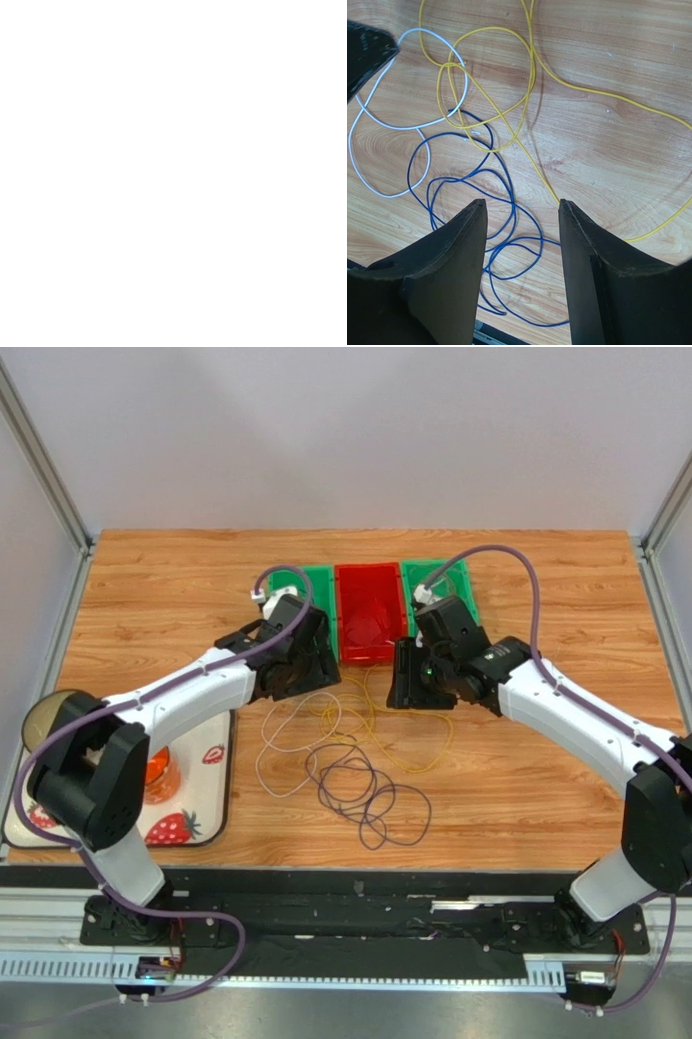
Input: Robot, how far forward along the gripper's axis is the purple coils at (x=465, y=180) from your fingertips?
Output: 9.9 centimetres.
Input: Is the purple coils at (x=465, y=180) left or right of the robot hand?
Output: Left.
